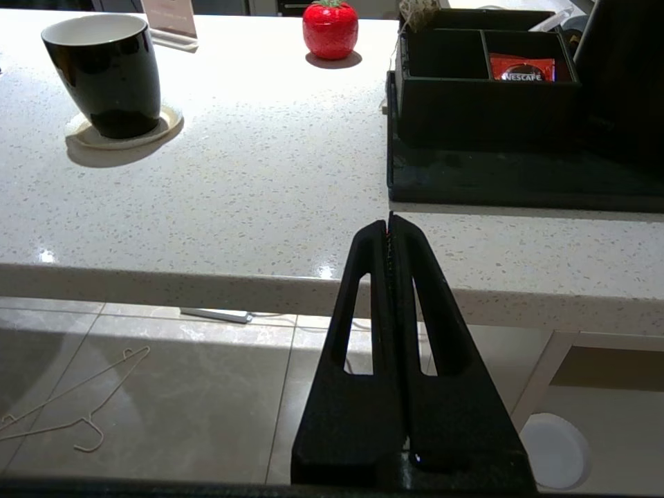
the camera and point column 144, row 427 more than 70 cm apart? (Y/N) Answer: Y.
Is point column 359, row 124 more in the foreground than point column 66, row 317? (Y/N) Answer: Y.
Tell me how far into the scene point column 14, row 261 sits, measured from the camera. Answer: Approximately 30.8 cm.
Compute the depth of point column 13, row 87 in camera coordinates. Answer: Approximately 48.4 cm.
What's the depth to point column 11, row 112? Answer: Approximately 44.8 cm.
Is point column 182, row 472 in excess of 60 cm from the lens? (Y/N) Answer: Y.
